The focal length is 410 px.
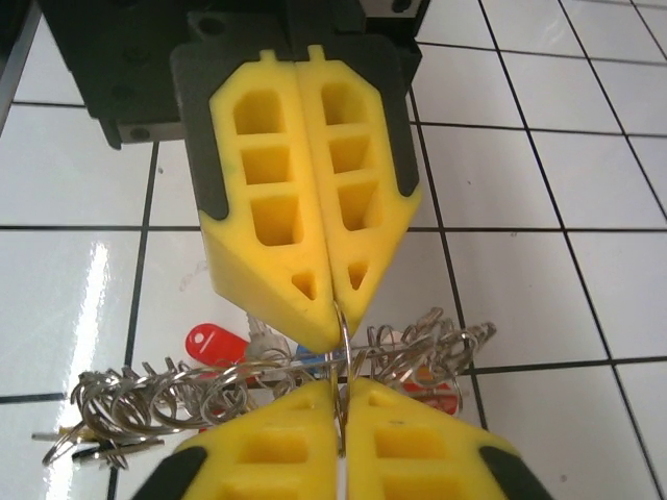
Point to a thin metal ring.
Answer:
[346, 346]

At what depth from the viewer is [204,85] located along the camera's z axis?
0.085m

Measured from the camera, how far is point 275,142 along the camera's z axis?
87 mm

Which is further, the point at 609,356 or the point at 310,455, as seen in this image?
the point at 609,356

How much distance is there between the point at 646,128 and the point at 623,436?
0.288 meters

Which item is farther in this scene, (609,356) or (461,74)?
(461,74)

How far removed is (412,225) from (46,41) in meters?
0.311

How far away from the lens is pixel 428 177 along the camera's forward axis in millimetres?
313

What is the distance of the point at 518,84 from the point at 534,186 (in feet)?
0.383

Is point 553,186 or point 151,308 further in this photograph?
point 553,186

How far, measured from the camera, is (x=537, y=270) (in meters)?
0.292

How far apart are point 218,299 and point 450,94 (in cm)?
26.4

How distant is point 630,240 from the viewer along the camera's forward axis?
0.318m

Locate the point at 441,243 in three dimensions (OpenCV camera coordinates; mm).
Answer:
(76, -8, 290)

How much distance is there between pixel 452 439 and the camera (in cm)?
6.6

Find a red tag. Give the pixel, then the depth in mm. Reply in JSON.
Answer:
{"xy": [214, 344], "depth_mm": 231}

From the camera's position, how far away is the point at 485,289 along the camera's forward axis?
27.9cm

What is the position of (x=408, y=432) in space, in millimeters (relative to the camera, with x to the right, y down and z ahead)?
(13, 31, 71)

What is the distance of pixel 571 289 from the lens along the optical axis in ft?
0.951
